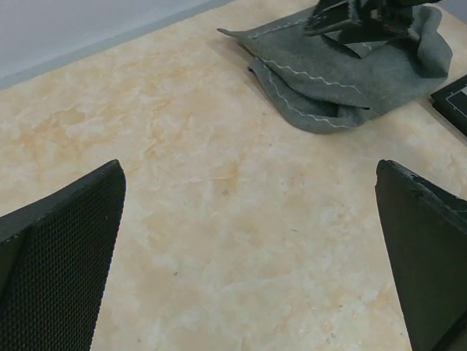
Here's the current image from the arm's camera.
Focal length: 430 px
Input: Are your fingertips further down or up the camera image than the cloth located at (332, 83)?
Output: Down.
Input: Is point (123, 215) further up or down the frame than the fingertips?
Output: Down.
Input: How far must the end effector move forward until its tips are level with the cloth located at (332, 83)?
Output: 30.5cm.
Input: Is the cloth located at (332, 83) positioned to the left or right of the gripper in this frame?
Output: Right.
